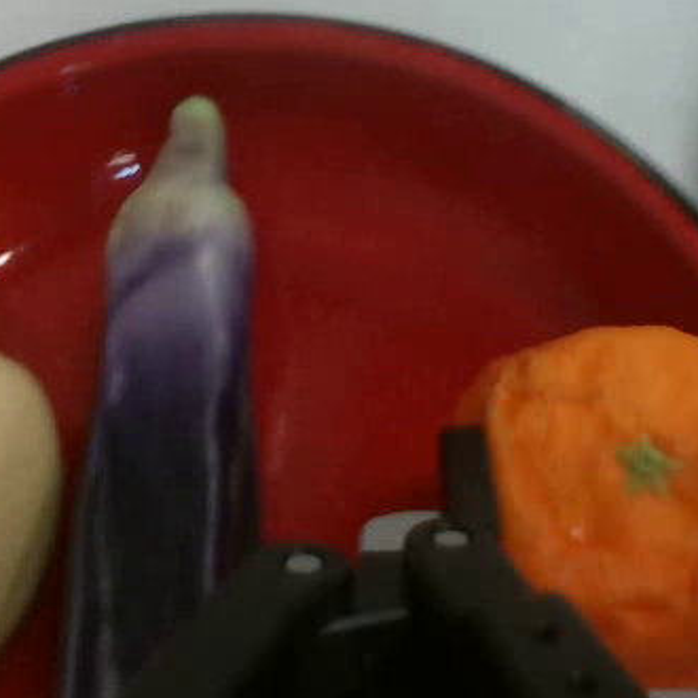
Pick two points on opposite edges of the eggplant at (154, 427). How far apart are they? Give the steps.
Actual size ≈ 3.1 cm
Edges: (95, 421), (255, 439)
Size in the image = √((255 − 95)² + (439 − 421)²) = 161 px
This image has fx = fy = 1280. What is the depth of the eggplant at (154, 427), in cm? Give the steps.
Depth = focal length × actual size ÷ size in the image = 1280 × 3.1 ÷ 161 = 24.6 cm
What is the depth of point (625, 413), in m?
0.18
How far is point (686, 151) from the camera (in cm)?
29.4
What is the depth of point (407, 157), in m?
0.28
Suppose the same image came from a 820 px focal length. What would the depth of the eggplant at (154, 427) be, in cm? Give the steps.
Depth = focal length × actual size ÷ size in the image = 820 × 3.1 ÷ 161 = 15.8 cm
